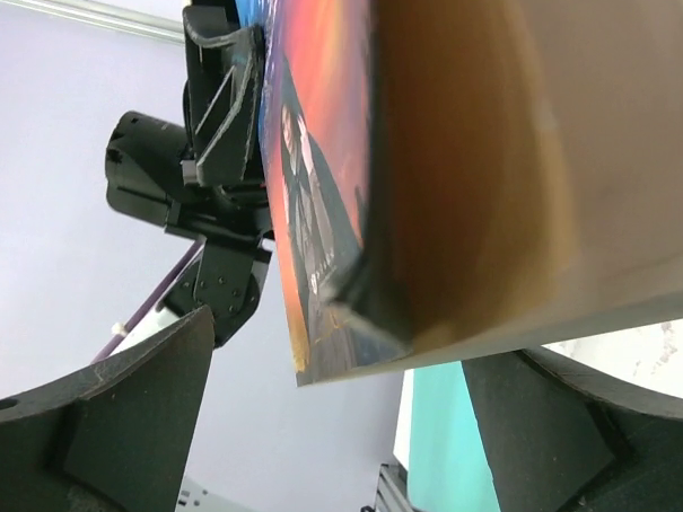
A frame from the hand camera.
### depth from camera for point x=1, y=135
0.767 meters.

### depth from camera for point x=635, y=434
0.061 meters.

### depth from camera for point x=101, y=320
0.759 meters.

